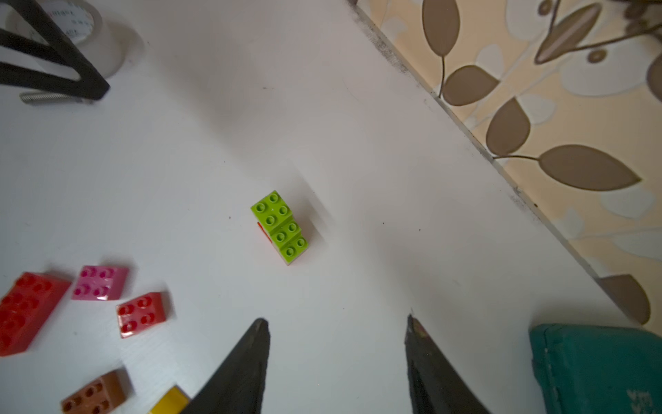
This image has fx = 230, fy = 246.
Q: Do the fingers need to come up or go down in the wrist cam's view to aim at the brown plastic brick at column 97, row 398? Use a full sentence.
A: To point right at the brown plastic brick at column 97, row 398, the image-frame shift for the gripper is down.
Q: what's the side-to-side gap from the fingers to the brown plastic brick at column 97, row 398
Use a full sentence.
A: The sideways correction needed to align the end effector with the brown plastic brick at column 97, row 398 is 22.6 centimetres left.
Q: Is the pink square studded plastic brick at column 100, row 283 sitting left or right of the fingertips? Use a full sentence.
A: Relative to the end effector, the pink square studded plastic brick at column 100, row 283 falls on the left.
